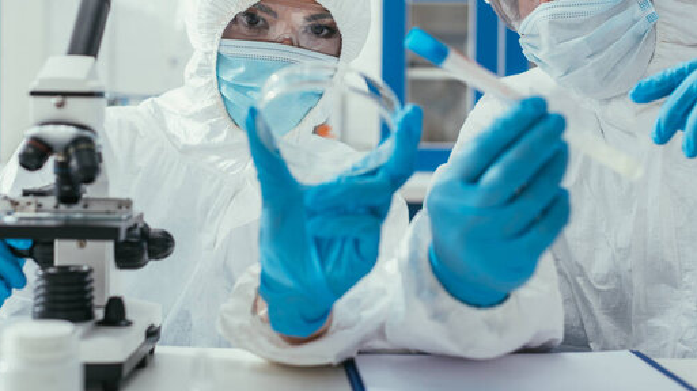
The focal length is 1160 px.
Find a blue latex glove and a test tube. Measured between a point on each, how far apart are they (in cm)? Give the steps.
Blue latex glove: at (321, 228), depth ≈ 70.7 cm
Test tube: at (511, 95), depth ≈ 69.4 cm
Difference across the image ≈ 14.0 cm
Depth difference = 70.7 − 69.4 = 1.3 cm
Straight-line distance = √(difference across the image² + depth difference²) = √(14.0² + 1.3²) = 14.1 cm
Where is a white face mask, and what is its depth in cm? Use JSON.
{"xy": [593, 41], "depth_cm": 103.0}
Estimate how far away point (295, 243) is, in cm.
69.7
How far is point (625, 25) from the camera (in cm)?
103.6
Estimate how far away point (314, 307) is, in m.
0.731
